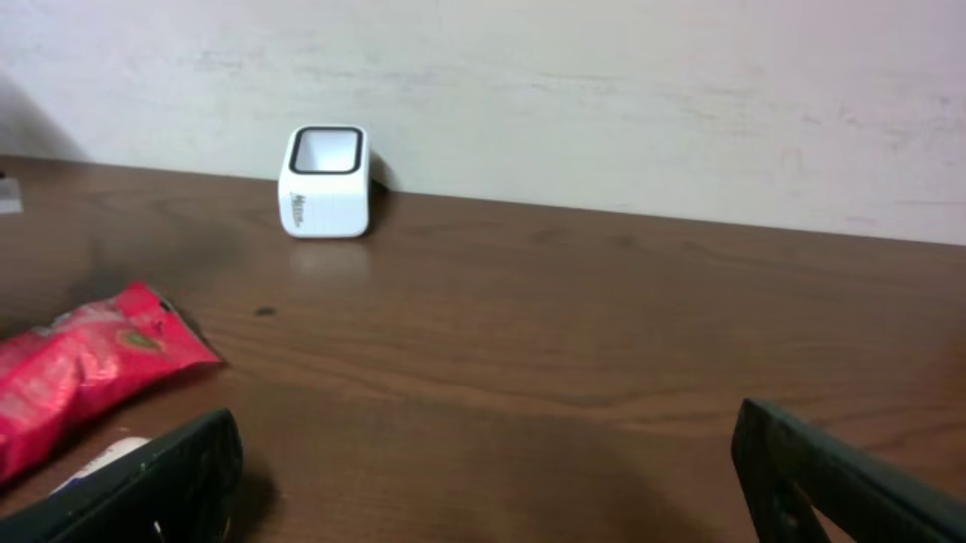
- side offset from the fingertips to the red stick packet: left 23.3 centimetres
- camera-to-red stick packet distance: 27.9 centimetres
